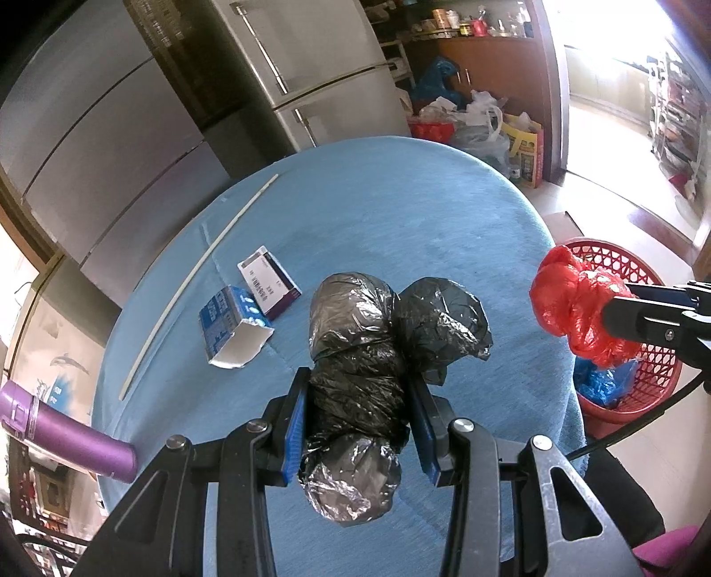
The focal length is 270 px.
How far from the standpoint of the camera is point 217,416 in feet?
0.79

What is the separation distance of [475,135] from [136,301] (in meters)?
1.33

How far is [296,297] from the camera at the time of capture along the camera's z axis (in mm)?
290

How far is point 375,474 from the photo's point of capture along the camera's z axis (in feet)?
0.23

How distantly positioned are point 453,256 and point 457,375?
0.12 metres

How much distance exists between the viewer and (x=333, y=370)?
10.2 cm

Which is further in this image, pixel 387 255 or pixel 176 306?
pixel 176 306

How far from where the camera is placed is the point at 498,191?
287 mm

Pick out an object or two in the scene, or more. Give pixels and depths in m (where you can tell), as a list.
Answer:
- red bag [573, 306]: 0.101 m
- purple-white box [269, 284]: 0.299 m
- crumpled black plastic bag [369, 355]: 0.105 m
- blue-covered table [400, 213]: 0.321 m
- purple bottle [67, 440]
- long white stick [195, 270]: 0.429 m

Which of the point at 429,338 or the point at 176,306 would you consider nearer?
the point at 429,338

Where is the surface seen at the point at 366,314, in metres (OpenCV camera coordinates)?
(0.005, 0.004, 0.114)

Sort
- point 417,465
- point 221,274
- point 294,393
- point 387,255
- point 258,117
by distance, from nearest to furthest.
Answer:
point 294,393
point 417,465
point 387,255
point 221,274
point 258,117

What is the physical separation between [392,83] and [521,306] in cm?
107.7

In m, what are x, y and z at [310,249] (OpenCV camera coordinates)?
(-0.057, -0.070, 0.340)

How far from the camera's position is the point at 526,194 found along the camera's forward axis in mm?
1072

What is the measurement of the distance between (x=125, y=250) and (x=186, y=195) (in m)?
0.26

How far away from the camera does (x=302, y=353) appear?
25.0cm

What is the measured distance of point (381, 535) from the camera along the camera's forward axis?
0.449 feet
